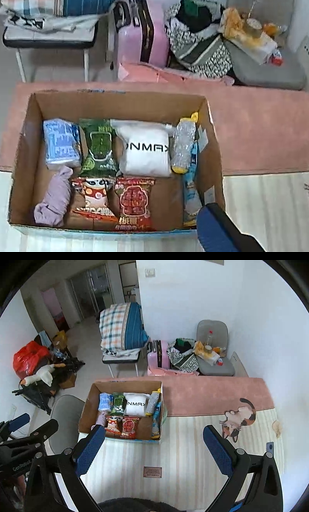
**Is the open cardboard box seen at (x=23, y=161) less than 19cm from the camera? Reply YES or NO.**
NO

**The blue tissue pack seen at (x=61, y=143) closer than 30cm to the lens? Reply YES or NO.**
NO

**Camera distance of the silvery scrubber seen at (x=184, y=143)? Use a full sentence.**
From the viewpoint of this photo, the silvery scrubber seen at (x=184, y=143) is 53.6cm away.

